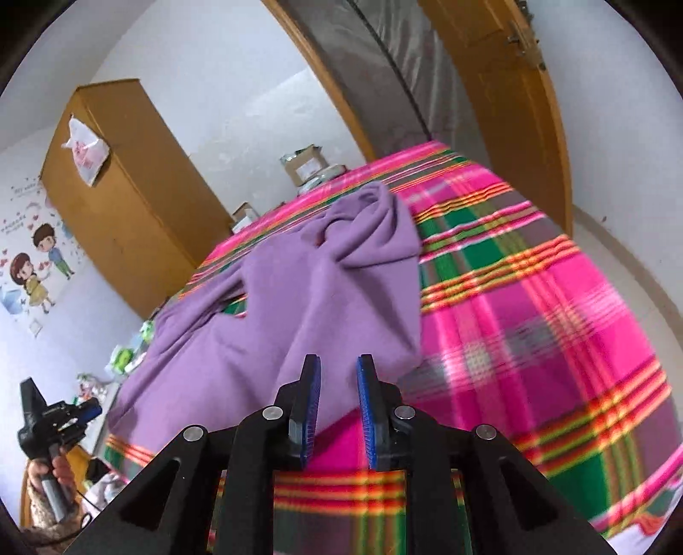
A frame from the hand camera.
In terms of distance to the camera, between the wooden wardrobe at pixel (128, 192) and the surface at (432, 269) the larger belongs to the wooden wardrobe at pixel (128, 192).
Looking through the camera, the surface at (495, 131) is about 113 cm away.
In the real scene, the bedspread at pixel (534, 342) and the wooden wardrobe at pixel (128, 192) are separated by 152 cm, point to point.
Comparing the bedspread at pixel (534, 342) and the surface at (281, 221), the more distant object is the surface at (281, 221).
